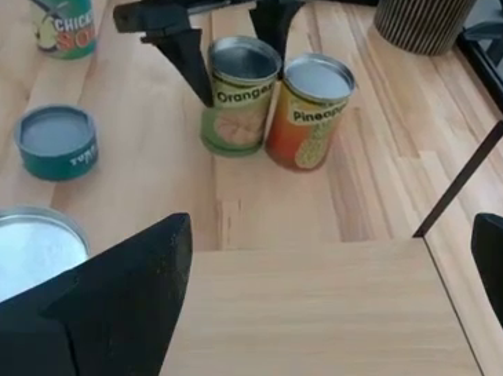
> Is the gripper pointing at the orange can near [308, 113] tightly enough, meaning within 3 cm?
No.
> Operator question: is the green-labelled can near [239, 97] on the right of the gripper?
No.
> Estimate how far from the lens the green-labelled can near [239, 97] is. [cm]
Its depth is about 40.9 cm.
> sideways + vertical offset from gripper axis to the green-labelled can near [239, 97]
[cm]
You'd move 6.4 cm to the left and 3.9 cm down.
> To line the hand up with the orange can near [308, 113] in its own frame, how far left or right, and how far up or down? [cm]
To line the gripper up with the orange can near [308, 113] in its own frame, it should move 0.1 cm to the left and 5.3 cm down.
